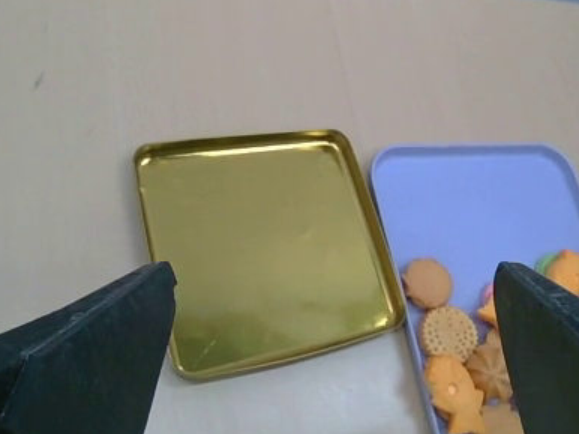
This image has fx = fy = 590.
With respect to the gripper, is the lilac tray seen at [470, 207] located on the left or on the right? right
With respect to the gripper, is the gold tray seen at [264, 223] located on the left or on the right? left
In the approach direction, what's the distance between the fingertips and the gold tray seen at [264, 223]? about 19.2 centimetres
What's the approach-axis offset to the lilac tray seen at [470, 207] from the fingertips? about 24.7 centimetres
